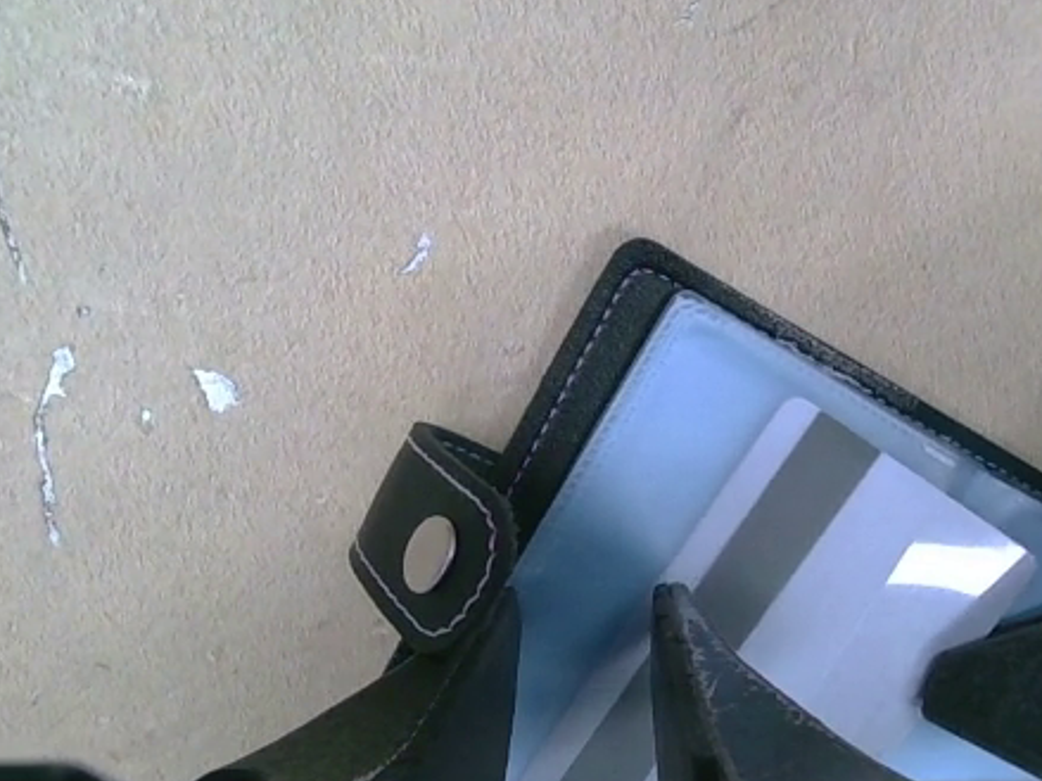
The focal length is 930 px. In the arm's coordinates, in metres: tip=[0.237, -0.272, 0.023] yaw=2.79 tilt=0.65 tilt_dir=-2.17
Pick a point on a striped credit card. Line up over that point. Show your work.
Striped credit card: pixel (836, 570)
Where the gripper would land: (579, 596)
Error right in the image ≈ 0.044 m
Error up in the image ≈ 0.003 m
Image right, in the arm's axes = (cos(yaw), sin(yaw)) = (cos(2.79), sin(2.79)) = (-0.939, 0.344)
Image up, in the arm's axes = (-sin(yaw), cos(yaw)) = (-0.344, -0.939)
Move = error right × image right + error up × image up = 0.044 × (-0.939, 0.344) + 0.003 × (-0.344, -0.939) = (-0.042, 0.012) m
New position = tip + move = (0.237, -0.272) + (-0.042, 0.012) = (0.195, -0.260) m
Distance to move = √((-0.042)² + 0.012²) = 0.044 m
Lined up before the move (within 0.02 m)? 0.044 ≥ 0.02, so no
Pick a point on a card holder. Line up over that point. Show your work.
Card holder: pixel (672, 369)
Where the gripper would land: (579, 596)
Error right in the image ≈ 0.014 m
Error up in the image ≈ 0.037 m
Image right, in the arm's axes = (cos(yaw), sin(yaw)) = (cos(2.79), sin(2.79)) = (-0.939, 0.344)
Image up, in the arm's axes = (-sin(yaw), cos(yaw)) = (-0.344, -0.939)
Move = error right × image right + error up × image up = 0.014 × (-0.939, 0.344) + 0.037 × (-0.344, -0.939) = (-0.026, -0.030) m
New position = tip + move = (0.237, -0.272) + (-0.026, -0.030) = (0.211, -0.302) m
Distance to move = √((-0.026)² + (-0.030)²) = 0.040 m
Lined up before the move (within 0.02 m)? 0.040 ≥ 0.02, so no
